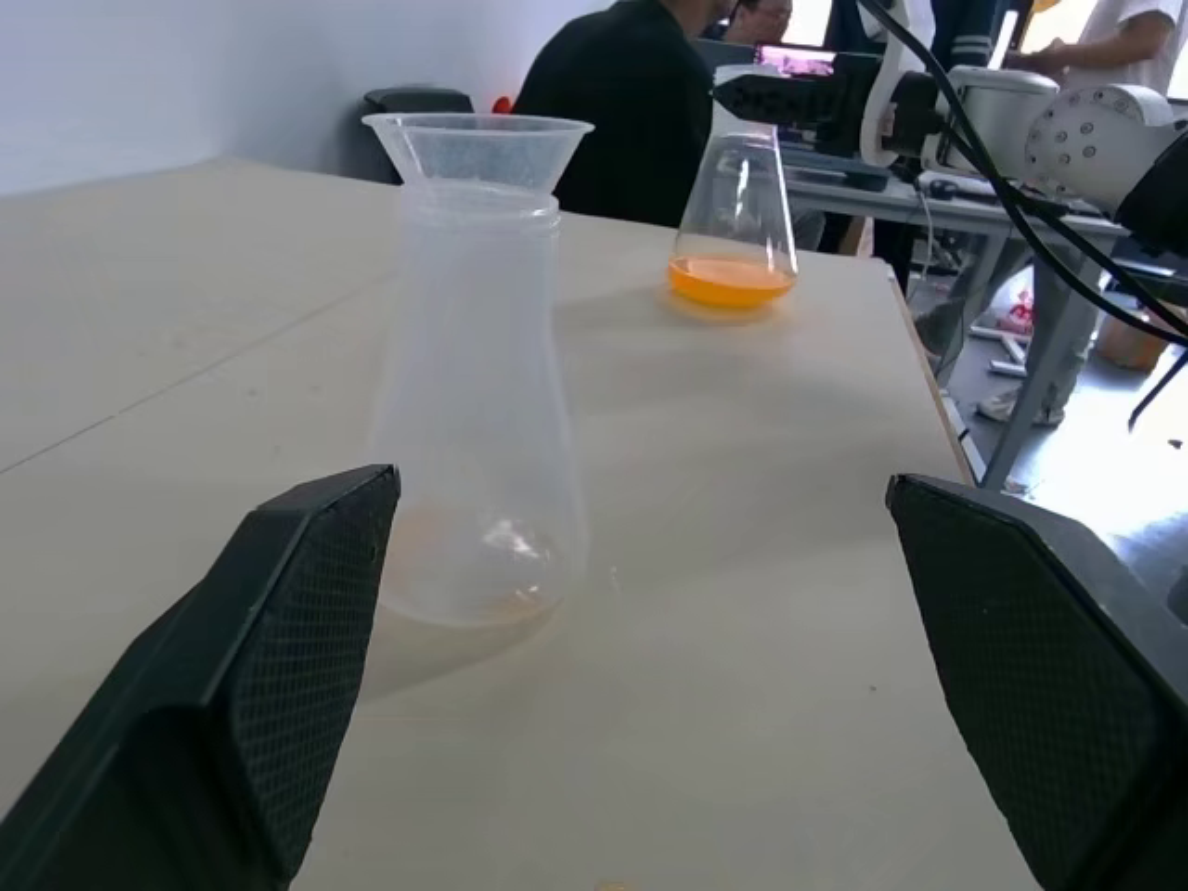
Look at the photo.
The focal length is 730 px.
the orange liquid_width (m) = 0.036
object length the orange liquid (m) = 0.084
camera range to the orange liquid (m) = 0.495
